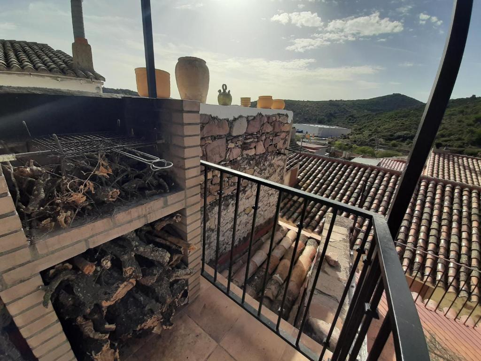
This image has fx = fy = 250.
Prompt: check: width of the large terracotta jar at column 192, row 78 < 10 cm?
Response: no

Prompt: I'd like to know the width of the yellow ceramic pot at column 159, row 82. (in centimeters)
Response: approx. 32 cm

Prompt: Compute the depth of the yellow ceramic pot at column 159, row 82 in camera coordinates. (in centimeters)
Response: approx. 221 cm

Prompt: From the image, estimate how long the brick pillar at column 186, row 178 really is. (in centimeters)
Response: approx. 126 cm

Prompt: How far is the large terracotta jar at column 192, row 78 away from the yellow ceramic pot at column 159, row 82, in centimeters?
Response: approx. 31 cm

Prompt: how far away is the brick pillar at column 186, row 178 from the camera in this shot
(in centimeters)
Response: approx. 161 cm

